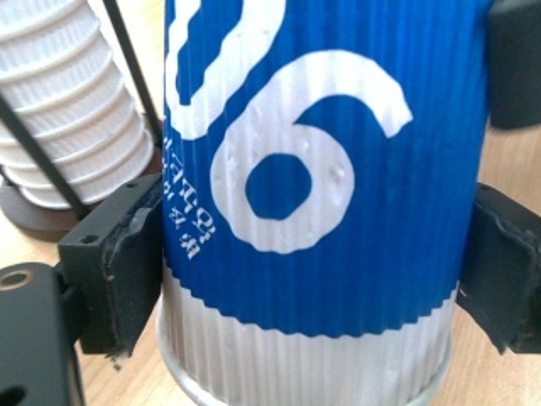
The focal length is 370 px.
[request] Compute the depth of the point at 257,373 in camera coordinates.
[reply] 3 inches.
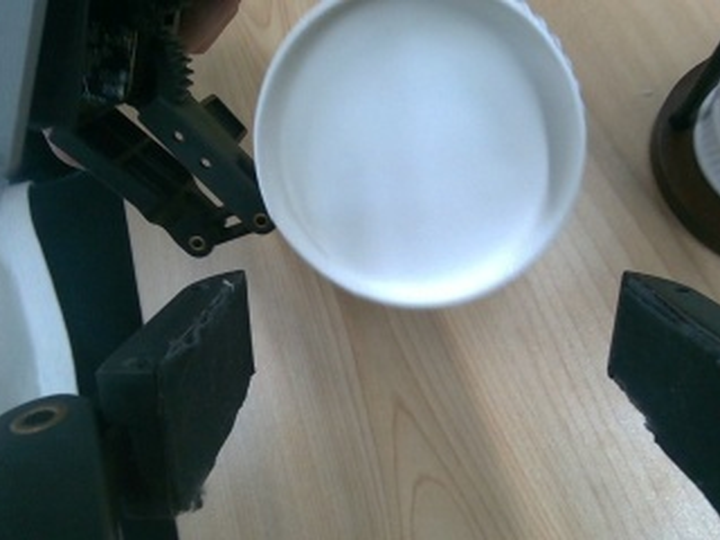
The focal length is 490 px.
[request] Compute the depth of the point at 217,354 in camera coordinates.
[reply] 3 inches.
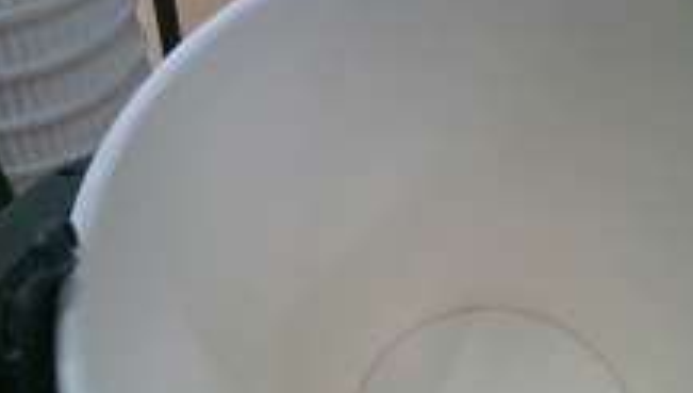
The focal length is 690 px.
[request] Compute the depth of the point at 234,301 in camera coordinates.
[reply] 4 inches.
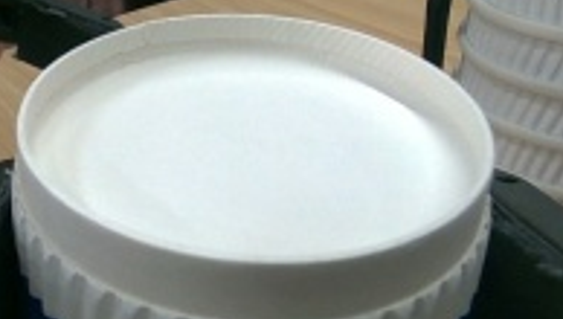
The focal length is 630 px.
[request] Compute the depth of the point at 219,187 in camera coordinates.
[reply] 3 inches.
